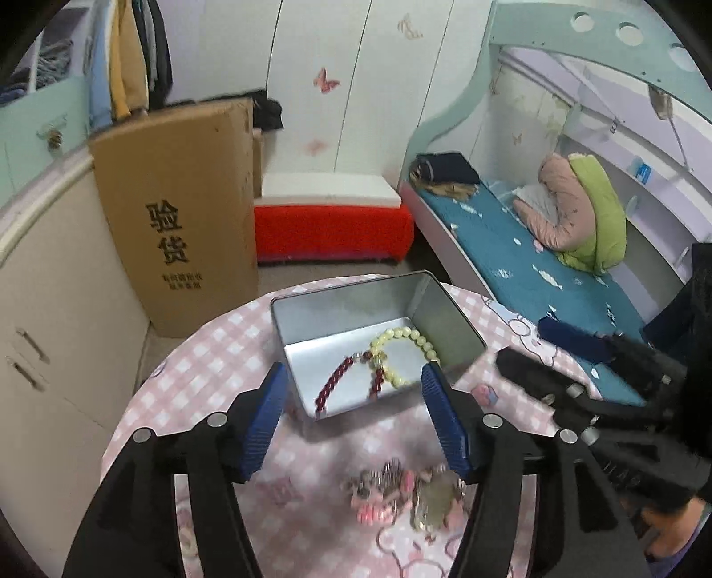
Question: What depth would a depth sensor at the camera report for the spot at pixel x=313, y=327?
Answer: In this image, the depth of the spot at pixel x=313, y=327 is roughly 23.8 cm.

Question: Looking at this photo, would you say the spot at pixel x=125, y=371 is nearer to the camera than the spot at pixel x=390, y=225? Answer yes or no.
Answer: Yes.

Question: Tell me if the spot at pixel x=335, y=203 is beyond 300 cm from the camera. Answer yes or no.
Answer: No.

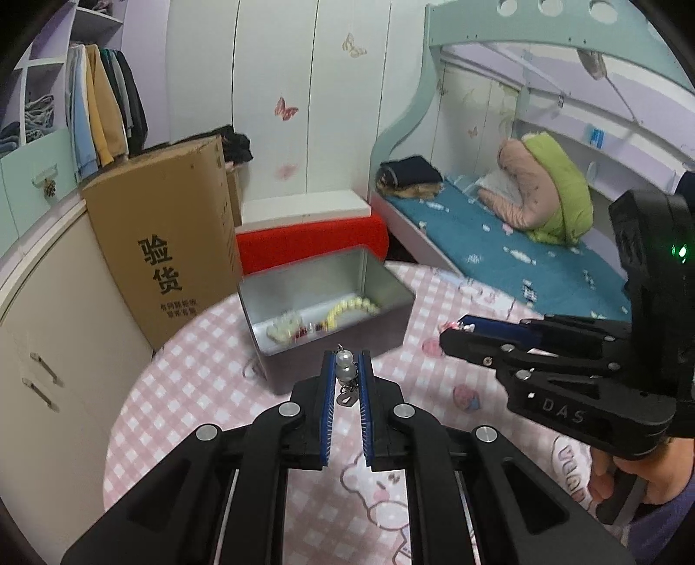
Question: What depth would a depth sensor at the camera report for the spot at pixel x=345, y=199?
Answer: In this image, the depth of the spot at pixel x=345, y=199 is roughly 140.3 cm.

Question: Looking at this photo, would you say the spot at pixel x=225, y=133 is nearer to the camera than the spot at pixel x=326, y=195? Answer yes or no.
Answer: Yes.

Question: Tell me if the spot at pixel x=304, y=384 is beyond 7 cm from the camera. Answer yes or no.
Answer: Yes.

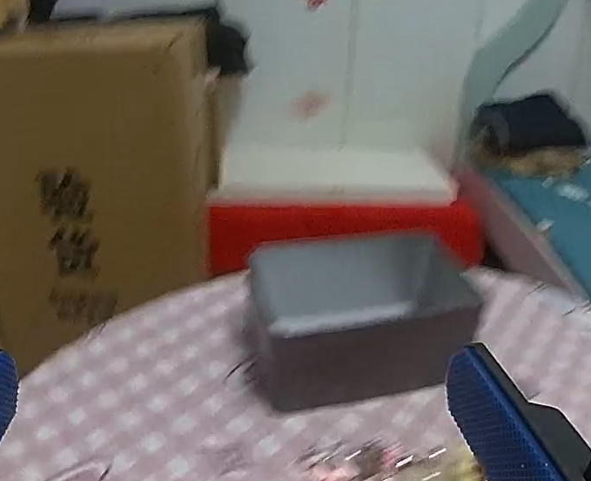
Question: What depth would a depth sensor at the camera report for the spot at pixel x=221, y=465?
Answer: In this image, the depth of the spot at pixel x=221, y=465 is roughly 29.1 cm.

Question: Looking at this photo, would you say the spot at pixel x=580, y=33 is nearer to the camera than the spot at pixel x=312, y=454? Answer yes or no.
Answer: No.

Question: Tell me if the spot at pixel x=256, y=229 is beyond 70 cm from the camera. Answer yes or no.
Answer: Yes.

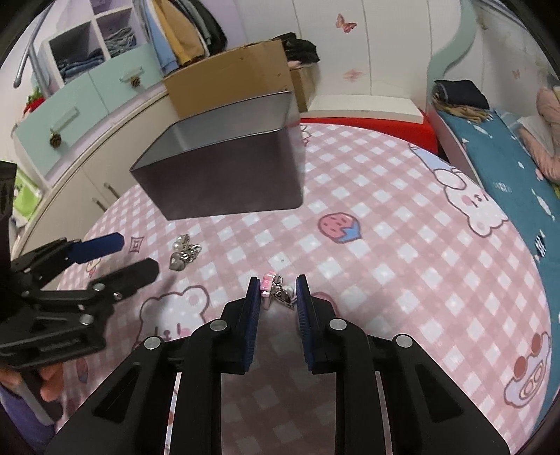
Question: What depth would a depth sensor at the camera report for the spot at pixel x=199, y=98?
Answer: In this image, the depth of the spot at pixel x=199, y=98 is roughly 71.1 cm.

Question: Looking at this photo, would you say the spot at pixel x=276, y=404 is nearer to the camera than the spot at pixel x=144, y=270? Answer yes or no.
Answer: Yes.

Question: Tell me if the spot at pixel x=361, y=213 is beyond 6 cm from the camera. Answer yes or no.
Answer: Yes.

